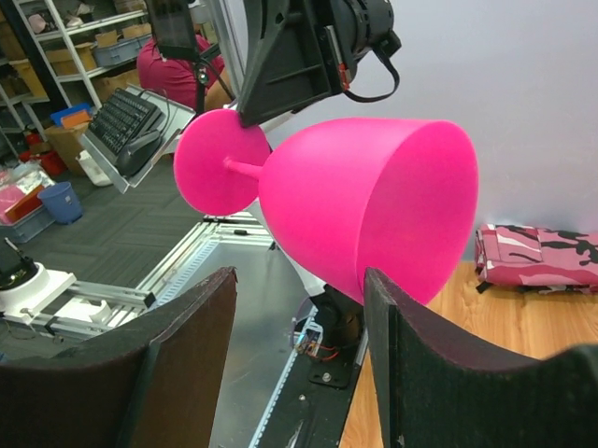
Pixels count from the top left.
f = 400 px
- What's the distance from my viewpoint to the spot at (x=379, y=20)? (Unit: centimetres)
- About 35.1 cm
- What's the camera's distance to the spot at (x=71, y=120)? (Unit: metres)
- About 3.739 m
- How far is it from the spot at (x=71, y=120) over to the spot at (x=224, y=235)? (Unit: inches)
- About 133.1 in
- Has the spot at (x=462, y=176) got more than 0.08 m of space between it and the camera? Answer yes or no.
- Yes
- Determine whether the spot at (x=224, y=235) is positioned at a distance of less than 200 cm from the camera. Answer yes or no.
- Yes
